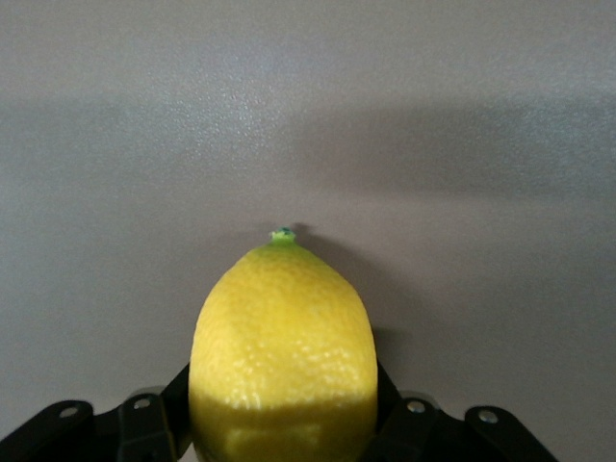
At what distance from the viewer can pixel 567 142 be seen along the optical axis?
127 millimetres

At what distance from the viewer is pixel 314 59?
131 mm

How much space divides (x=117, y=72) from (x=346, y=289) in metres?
0.119

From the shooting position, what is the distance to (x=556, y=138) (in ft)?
0.417

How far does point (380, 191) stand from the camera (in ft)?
0.459

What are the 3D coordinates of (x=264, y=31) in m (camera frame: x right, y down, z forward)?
(-0.016, -0.072, 0.130)

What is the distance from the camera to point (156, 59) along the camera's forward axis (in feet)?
0.452

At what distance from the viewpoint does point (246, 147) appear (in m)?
0.142

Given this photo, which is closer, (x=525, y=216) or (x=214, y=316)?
(x=214, y=316)

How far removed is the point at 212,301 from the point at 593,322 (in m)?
0.143

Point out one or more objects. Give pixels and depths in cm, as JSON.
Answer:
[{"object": "lemon", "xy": [281, 351], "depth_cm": 10.2}]

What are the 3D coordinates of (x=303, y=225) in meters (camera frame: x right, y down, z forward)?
(-0.003, -0.004, 0.147)

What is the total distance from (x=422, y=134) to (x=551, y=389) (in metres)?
0.117

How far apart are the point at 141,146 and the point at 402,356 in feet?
0.450

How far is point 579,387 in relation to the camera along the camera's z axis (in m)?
0.150

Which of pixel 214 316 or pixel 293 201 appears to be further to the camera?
pixel 293 201

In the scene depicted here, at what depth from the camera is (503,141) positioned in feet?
0.425

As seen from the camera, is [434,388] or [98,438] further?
[434,388]
